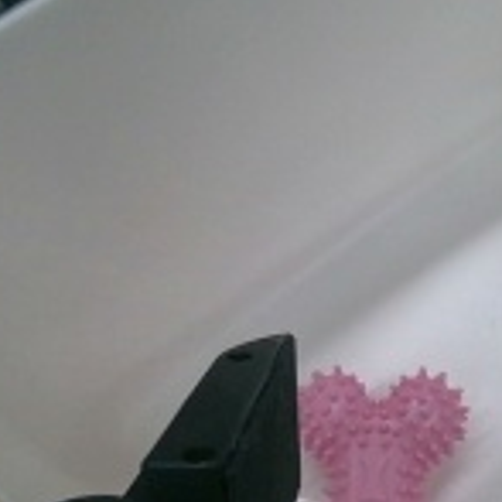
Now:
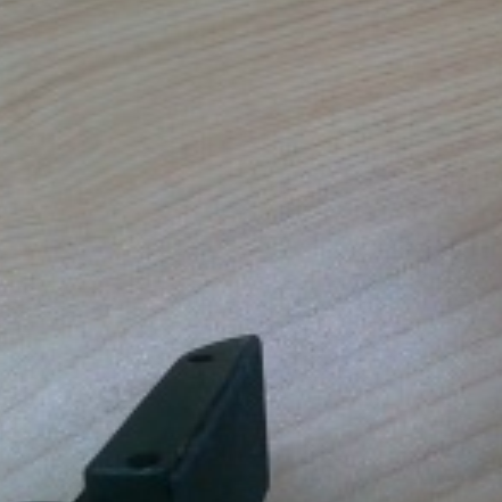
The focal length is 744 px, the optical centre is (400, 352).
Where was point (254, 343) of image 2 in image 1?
on the gripper
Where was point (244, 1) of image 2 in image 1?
out of view
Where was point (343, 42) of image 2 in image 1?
out of view
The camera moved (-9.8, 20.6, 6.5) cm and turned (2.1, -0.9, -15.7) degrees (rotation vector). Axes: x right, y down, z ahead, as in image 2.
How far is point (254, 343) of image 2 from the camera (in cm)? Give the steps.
In image 1: it moves with the camera, so can't triangulate
Estimated depth ≈ 10.3 cm
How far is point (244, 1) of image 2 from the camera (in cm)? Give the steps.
In image 1: out of view, so can't triangulate
Estimated depth ≈ 15.0 cm
